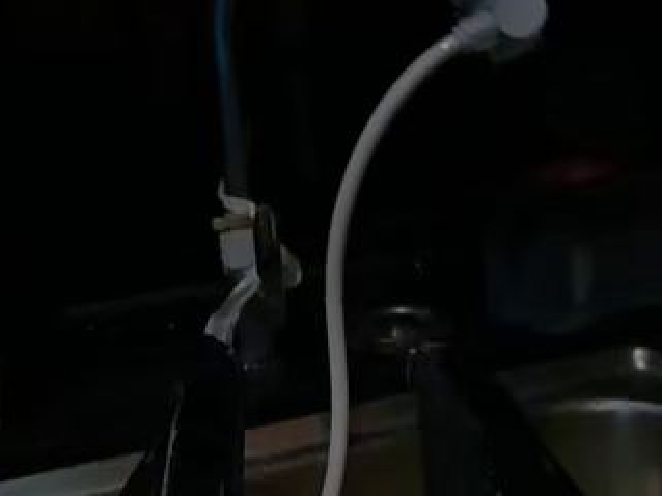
The extra depth of the point at (x=258, y=212) over the point at (x=156, y=490) is 0.421m.
The estimated distance from the point at (x=57, y=467) to the point at (x=463, y=17) is 0.352m.
The point at (x=660, y=470) has a depth from the camera of 0.544m.
When the point at (x=463, y=17) and the point at (x=604, y=241) are compared by camera distance, the farther is the point at (x=604, y=241).
